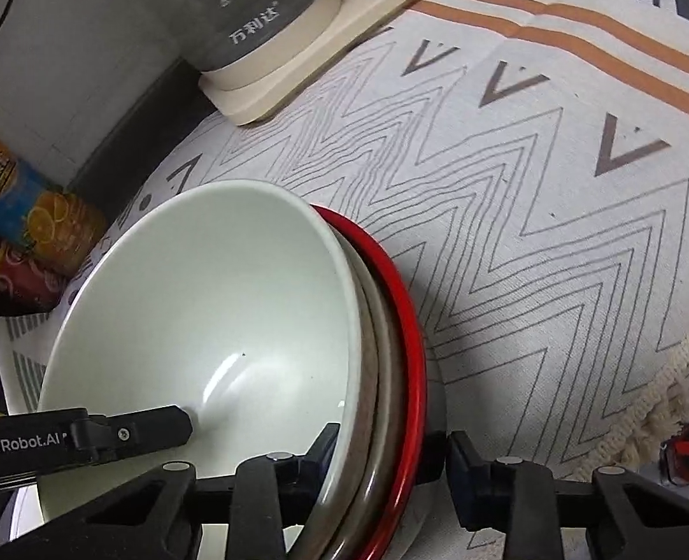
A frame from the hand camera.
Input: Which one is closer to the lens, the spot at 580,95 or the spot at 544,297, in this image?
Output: The spot at 544,297.
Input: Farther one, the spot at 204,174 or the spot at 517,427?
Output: The spot at 204,174.
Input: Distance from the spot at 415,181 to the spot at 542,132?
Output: ~77 millimetres.
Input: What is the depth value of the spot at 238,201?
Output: ~154 millimetres.
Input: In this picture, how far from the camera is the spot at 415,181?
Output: ~264 millimetres.
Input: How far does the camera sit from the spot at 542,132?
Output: ~235 millimetres.
